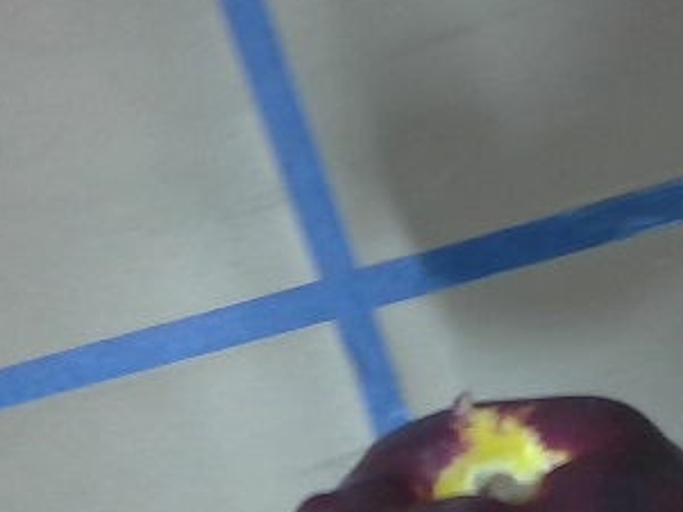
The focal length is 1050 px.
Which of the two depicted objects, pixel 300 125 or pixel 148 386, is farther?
pixel 148 386

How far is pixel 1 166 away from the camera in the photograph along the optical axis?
0.856 feet

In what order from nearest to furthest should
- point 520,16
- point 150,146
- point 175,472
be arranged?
point 520,16
point 150,146
point 175,472

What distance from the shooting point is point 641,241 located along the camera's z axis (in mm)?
238

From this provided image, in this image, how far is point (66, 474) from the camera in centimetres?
28.2

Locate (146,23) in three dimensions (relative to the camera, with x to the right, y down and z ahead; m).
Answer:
(-0.043, -0.052, 0.245)

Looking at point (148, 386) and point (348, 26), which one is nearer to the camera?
point (348, 26)

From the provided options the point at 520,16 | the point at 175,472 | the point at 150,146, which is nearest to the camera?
the point at 520,16

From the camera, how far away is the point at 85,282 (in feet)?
0.872

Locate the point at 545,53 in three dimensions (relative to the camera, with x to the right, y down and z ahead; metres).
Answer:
(0.045, -0.045, 0.230)

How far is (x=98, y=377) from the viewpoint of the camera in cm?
27.3

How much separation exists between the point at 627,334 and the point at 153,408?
4.72 inches

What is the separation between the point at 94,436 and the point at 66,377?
0.017 metres

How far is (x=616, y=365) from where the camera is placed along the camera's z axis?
248 millimetres

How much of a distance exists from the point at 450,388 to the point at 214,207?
72mm

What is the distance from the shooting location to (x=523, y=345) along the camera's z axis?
25.1 centimetres

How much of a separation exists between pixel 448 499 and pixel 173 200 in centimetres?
12.8

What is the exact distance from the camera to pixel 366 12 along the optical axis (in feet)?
0.771

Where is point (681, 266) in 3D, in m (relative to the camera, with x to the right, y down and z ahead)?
(0.079, 0.002, 0.238)

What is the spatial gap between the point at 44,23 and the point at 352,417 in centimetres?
11.7

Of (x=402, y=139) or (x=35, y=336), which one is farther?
(x=35, y=336)

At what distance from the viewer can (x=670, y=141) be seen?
0.756ft

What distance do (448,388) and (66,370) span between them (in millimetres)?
96
